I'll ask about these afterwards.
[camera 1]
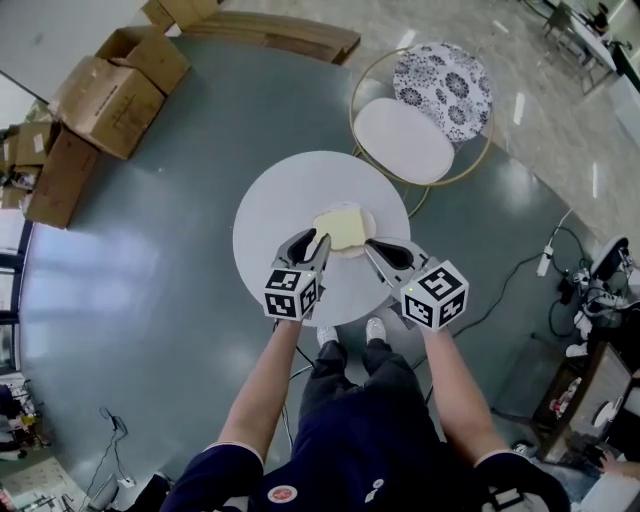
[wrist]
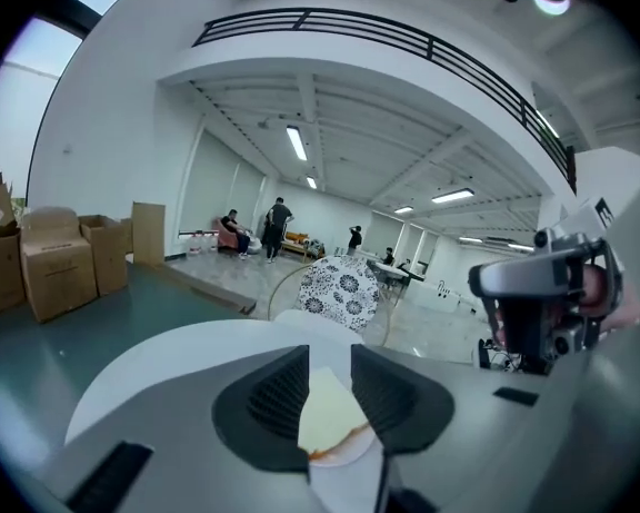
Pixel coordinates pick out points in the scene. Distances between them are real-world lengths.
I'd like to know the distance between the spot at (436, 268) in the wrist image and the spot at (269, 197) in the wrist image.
6.17 m
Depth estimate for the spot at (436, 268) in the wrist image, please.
4.93 m
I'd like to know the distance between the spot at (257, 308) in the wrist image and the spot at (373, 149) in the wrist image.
3.34 m
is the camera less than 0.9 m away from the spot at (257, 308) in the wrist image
No
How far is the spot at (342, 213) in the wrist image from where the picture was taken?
5.31 m
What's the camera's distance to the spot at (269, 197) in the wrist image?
5.59 m
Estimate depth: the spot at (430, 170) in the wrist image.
2.72 m
